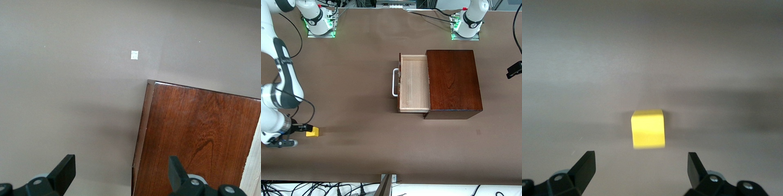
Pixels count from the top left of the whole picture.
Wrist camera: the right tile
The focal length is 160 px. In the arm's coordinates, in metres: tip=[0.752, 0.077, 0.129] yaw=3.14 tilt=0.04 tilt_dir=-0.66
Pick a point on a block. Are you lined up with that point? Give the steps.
Block: pixel (648, 128)
Where the gripper would land: (647, 134)
Offset right in the picture ≈ 0.001 m
Offset up in the picture ≈ 0.008 m
Picture right, in the arm's axes = (cos(yaw), sin(yaw)) = (cos(3.14), sin(3.14)) = (-1.000, 0.002)
Picture up, in the arm's axes = (-sin(yaw), cos(yaw)) = (-0.002, -1.000)
Move = offset right · picture right + offset up · picture up = 0.001 · (-1.000, 0.002) + 0.008 · (-0.002, -1.000) = (-0.001, -0.008) m
New position = tip + move = (0.752, 0.077) + (-0.001, -0.008) = (0.751, 0.069) m
Distance to move = √((-0.001)² + (-0.008)²) = 0.008 m
Lined up (within 0.02 m)? 0.008 < 0.02, so yes
